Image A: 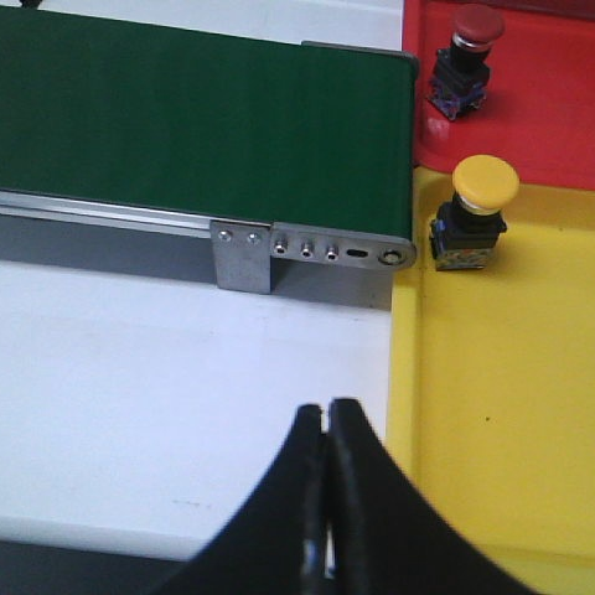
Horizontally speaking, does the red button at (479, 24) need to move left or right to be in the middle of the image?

Left

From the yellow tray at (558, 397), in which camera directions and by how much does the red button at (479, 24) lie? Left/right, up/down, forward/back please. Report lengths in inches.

Left by 1 in / up by 10 in / forward by 3 in

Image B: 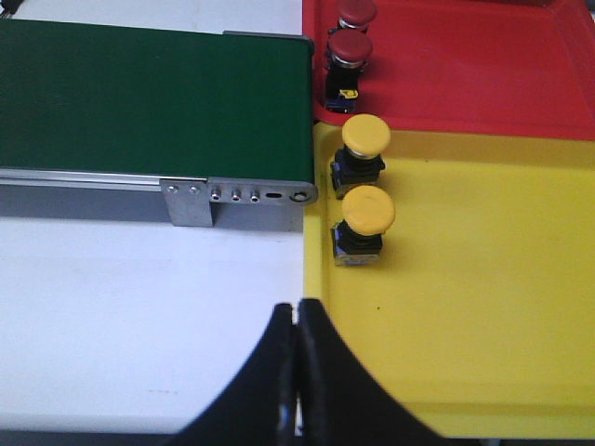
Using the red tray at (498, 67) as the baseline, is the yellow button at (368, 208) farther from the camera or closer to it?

Closer

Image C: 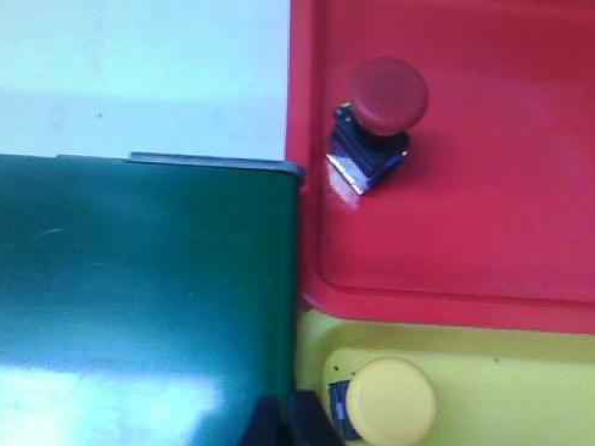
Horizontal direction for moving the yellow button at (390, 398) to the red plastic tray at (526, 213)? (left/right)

Right

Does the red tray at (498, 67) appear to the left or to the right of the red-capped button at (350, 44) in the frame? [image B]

Right

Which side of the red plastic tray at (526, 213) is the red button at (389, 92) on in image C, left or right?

Left

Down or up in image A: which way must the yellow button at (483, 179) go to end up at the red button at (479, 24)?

Up

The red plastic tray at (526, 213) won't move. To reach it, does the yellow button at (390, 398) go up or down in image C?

Up

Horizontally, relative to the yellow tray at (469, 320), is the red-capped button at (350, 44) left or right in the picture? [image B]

Left

